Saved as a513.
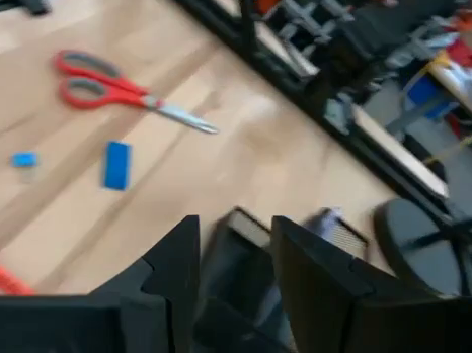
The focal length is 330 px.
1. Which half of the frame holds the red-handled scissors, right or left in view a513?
Left
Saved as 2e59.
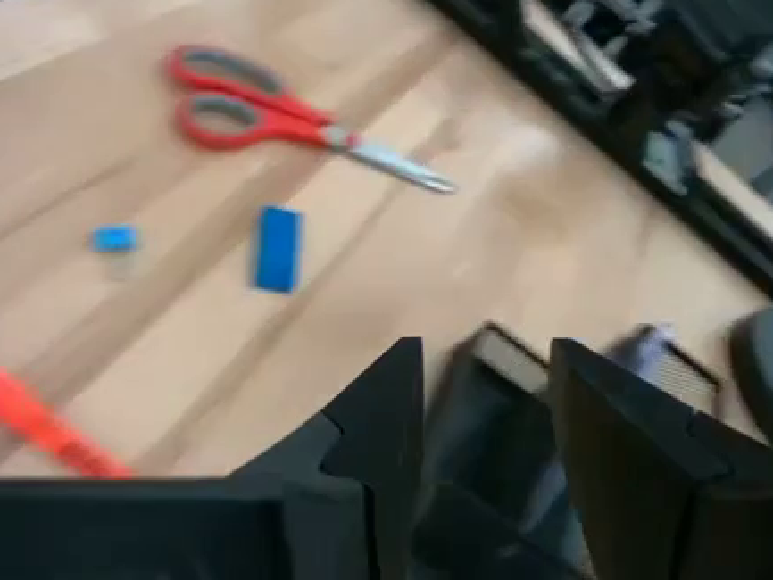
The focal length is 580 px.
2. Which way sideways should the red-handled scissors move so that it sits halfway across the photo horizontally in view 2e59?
Right
